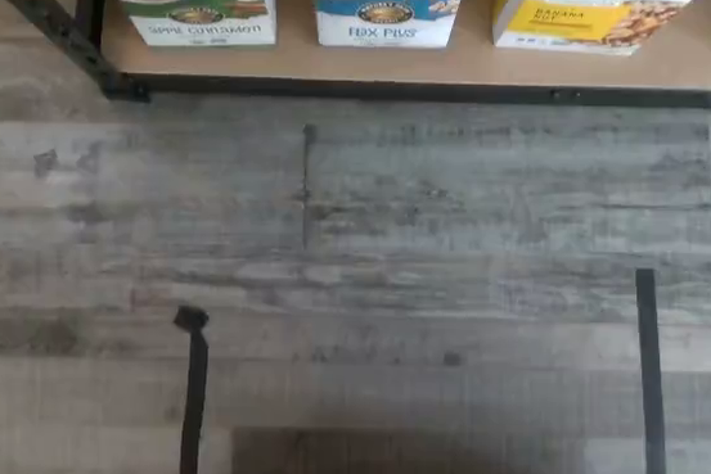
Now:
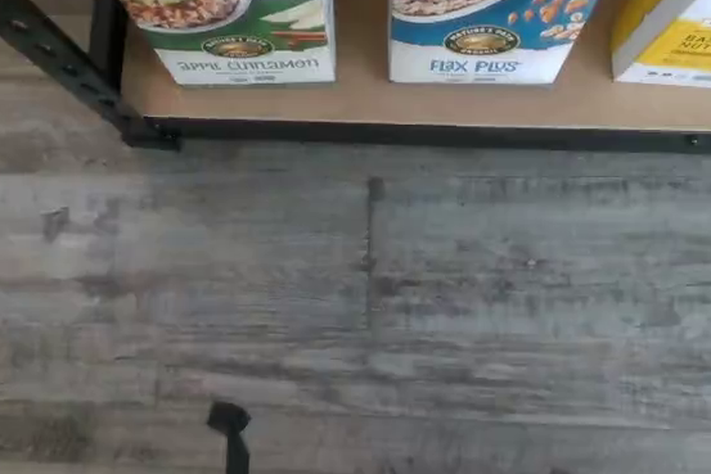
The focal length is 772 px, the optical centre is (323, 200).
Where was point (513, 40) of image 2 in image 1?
[409, 12]
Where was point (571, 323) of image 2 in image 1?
[464, 239]
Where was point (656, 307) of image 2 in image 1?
[529, 227]
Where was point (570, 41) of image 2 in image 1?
[452, 14]
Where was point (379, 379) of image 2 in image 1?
[313, 286]
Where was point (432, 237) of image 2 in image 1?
[356, 172]
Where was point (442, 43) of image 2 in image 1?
[356, 14]
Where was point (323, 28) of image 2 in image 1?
[263, 1]
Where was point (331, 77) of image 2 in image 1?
[272, 40]
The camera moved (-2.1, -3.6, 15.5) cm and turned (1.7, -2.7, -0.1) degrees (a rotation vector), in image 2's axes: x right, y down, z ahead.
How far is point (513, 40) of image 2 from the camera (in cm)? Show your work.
Match in image 1: (409, 12)
Lens distortion: small
With the camera's turn undone = (409, 12) rotated by (-1.7, 2.7, 0.1) degrees = (446, 35)
Shift in x = 446 - 513 = -67 px
Pixels from centre = 446 - 323 = 123 px
Depth = (focal length * move right - pixels from centre * move ahead) / shift = (772 * (-2.1) - 123 * 15.5) / (-67) = (-1621.2 - 1906.5) / (-67) = -3527.7 / (-67) = 52.7 cm
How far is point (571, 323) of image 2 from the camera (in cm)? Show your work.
Match in image 1: (464, 239)
Lens distortion: small
With the camera's turn undone = (464, 239) rotated by (-1.7, 2.7, 0.1) degrees = (502, 263)
Shift in x = 502 - 571 = -69 px
Pixels from centre = 502 - 323 = 179 px
Depth = (focal length * move right - pixels from centre * move ahead) / shift = (772 * (-2.1) - 179 * 15.5) / (-69) = (-1621.2 - 2774.5) / (-69) = -4395.7 / (-69) = 63.7 cm
